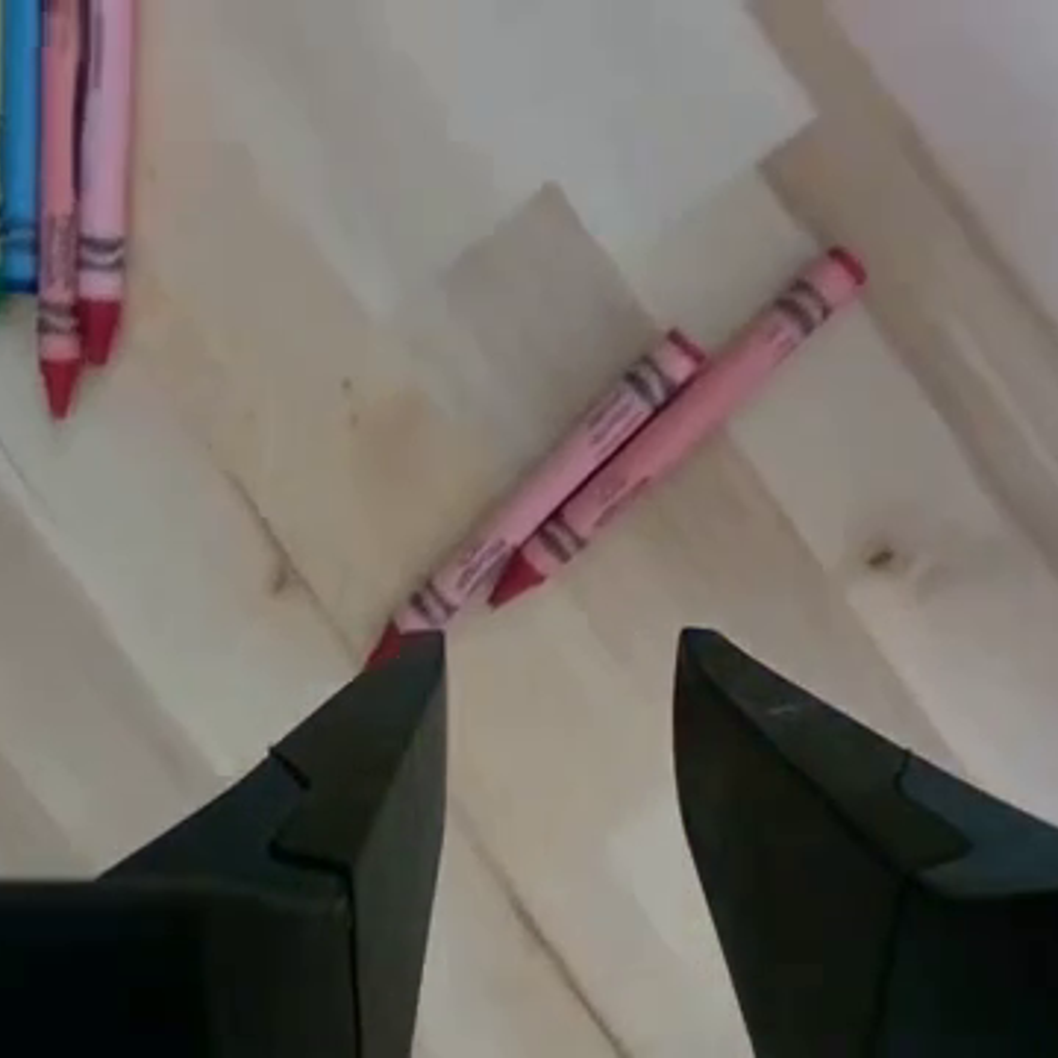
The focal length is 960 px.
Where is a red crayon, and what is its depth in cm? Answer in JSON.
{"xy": [830, 283], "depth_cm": 16.5}
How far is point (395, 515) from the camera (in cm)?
19.5
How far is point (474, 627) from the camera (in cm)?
19.5
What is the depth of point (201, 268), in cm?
19.2
